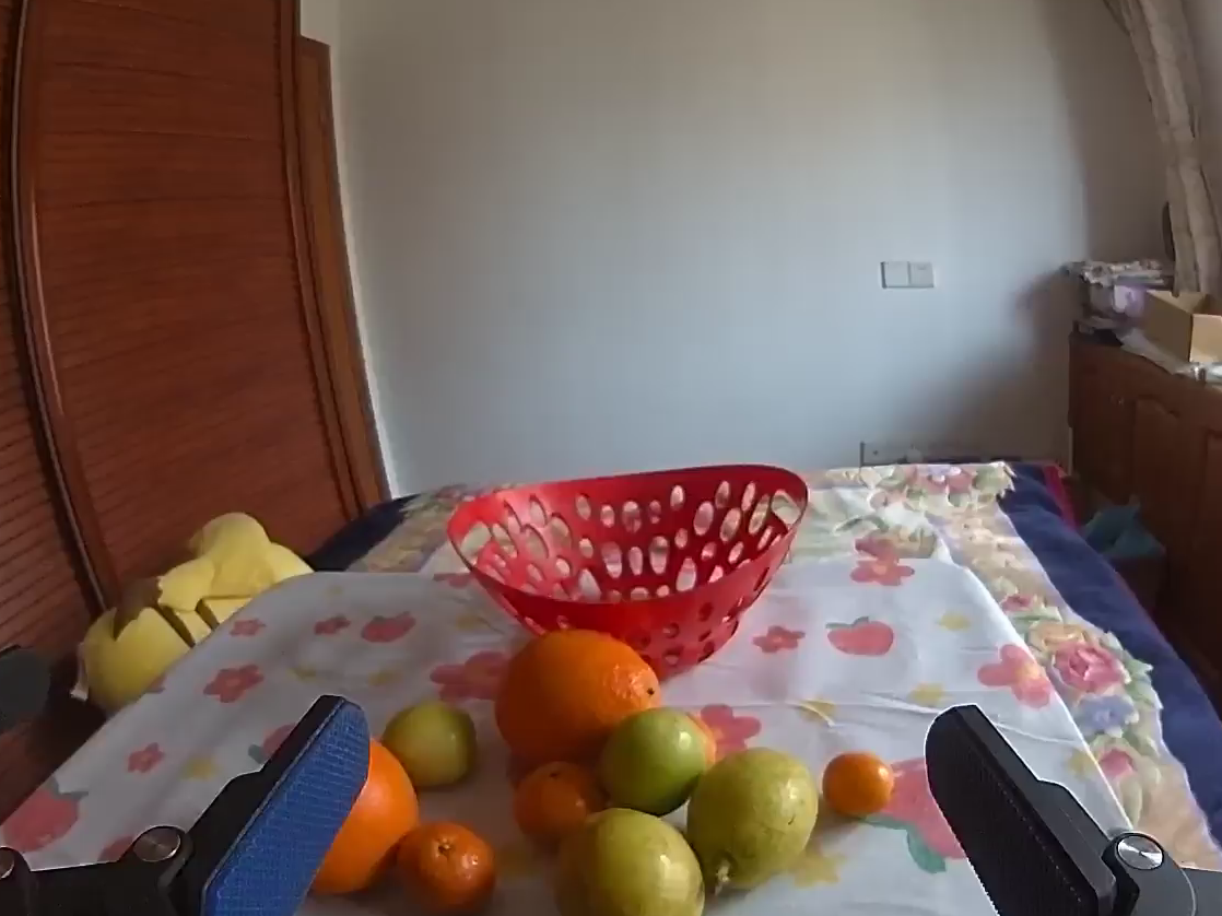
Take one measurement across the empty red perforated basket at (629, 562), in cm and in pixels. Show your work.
Real size ≈ 17.9 cm
Edge pixels: (486, 590), (783, 562)
Size in pixels = √((783 - 486)² + (590 - 562)²) = 298 px
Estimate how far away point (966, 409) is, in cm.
210.9
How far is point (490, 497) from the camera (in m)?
0.511
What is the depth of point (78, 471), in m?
0.725
